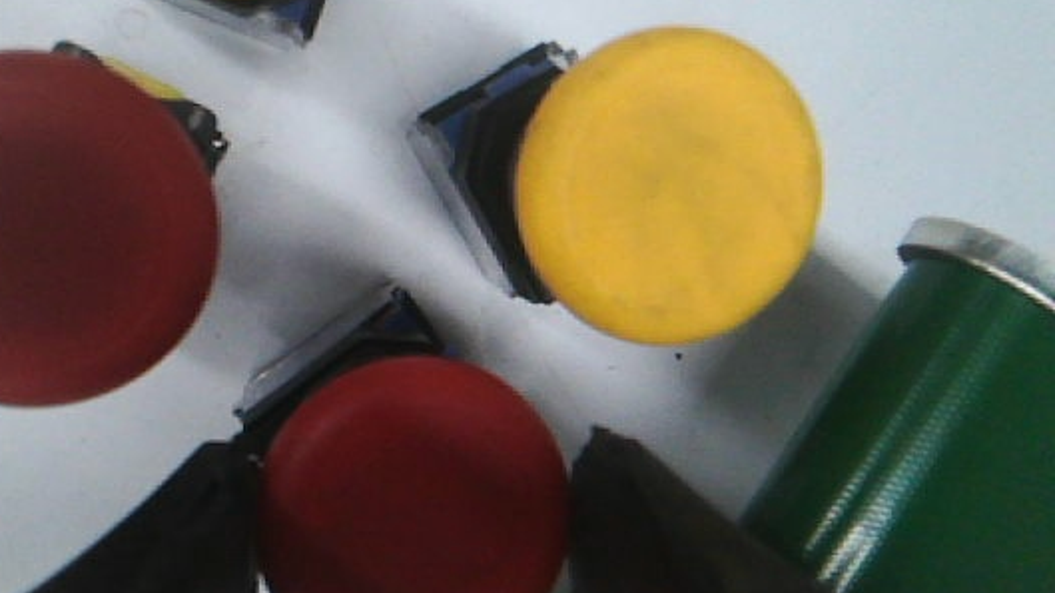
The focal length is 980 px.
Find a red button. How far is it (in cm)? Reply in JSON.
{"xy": [413, 510], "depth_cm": 11.3}
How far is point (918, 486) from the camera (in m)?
0.14
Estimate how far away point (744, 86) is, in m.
0.12
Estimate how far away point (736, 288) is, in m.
0.12
